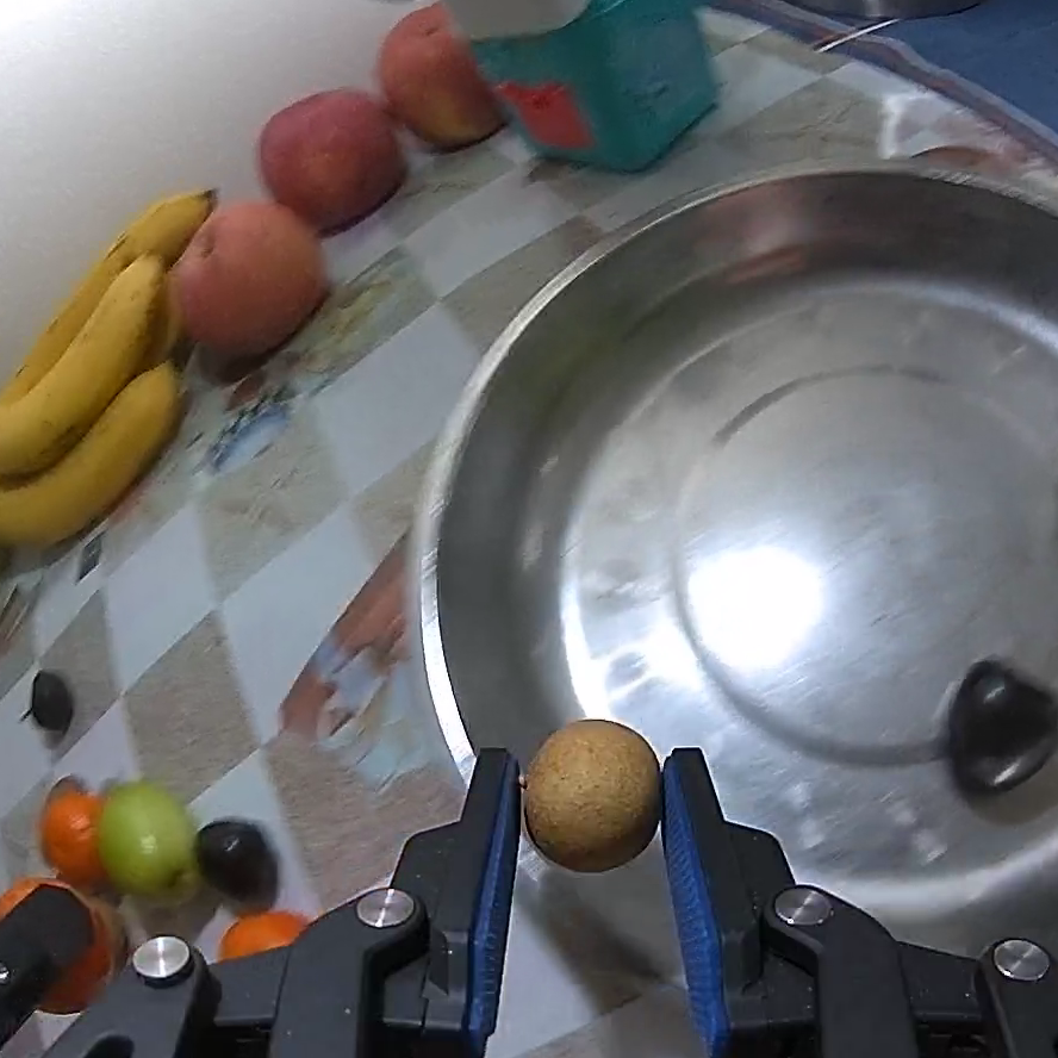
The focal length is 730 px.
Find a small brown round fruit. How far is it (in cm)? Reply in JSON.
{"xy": [595, 772], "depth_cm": 11.2}
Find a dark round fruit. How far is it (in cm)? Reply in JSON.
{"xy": [237, 864], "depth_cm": 18.7}
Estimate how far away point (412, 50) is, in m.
0.271
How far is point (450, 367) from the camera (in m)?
0.249
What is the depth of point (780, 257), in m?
0.201
